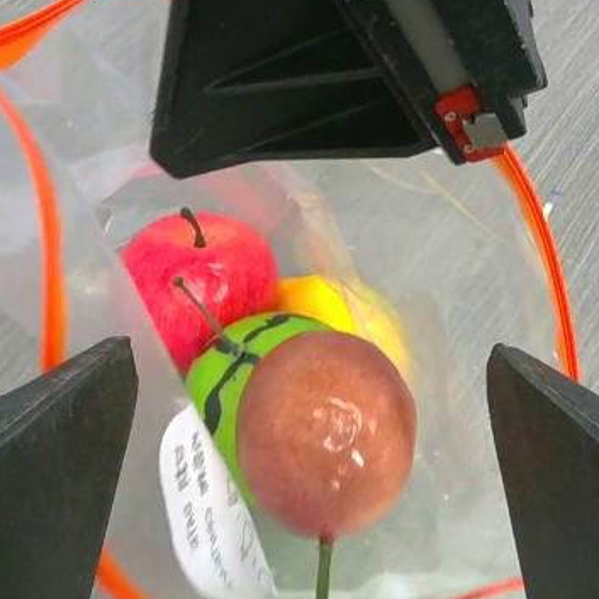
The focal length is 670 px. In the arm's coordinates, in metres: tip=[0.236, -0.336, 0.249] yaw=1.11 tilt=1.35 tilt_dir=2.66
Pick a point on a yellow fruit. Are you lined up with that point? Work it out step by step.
Yellow fruit: pixel (306, 301)
Spot straight below the gripper: (299, 404)
Offset right in the image ≈ 0.009 m
Offset up in the image ≈ 0.081 m
Image right, in the arm's axes = (cos(yaw), sin(yaw)) = (cos(1.11), sin(1.11)) = (0.445, 0.896)
Image up, in the arm's axes = (-sin(yaw), cos(yaw)) = (-0.896, 0.445)
Move = offset right * image right + offset up * image up = 0.009 * (0.445, 0.896) + 0.081 * (-0.896, 0.445) = (-0.069, 0.044) m
New position = tip + move = (0.236, -0.336) + (-0.069, 0.044) = (0.167, -0.292) m
Distance to move = sqrt((-0.069)^2 + 0.044^2) = 0.082 m
Lined up (within 0.02 m)? 0.082 >= 0.02, so no
